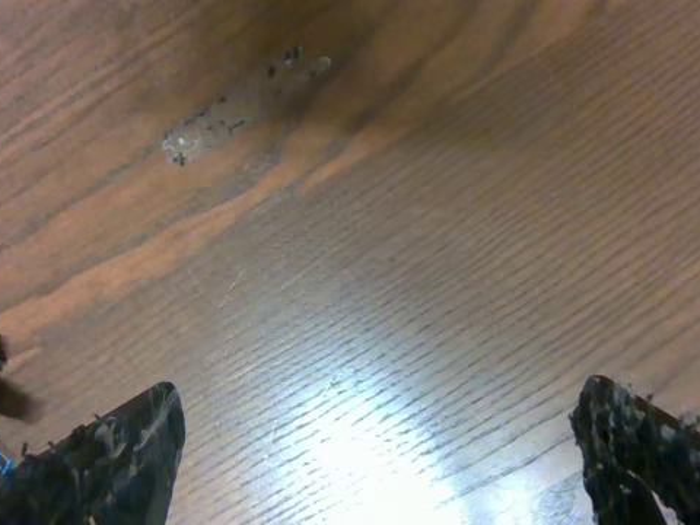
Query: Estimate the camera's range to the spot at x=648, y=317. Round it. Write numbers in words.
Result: twenty-one centimetres
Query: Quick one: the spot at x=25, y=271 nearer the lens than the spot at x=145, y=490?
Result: no
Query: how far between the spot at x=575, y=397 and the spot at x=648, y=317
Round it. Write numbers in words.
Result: five centimetres
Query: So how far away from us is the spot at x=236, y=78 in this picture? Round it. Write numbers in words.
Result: twenty centimetres
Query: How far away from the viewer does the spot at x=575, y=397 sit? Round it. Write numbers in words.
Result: twenty-two centimetres
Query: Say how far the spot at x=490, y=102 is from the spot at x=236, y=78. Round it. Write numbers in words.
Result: eleven centimetres
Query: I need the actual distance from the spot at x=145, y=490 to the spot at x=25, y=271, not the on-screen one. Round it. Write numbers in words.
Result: seventeen centimetres
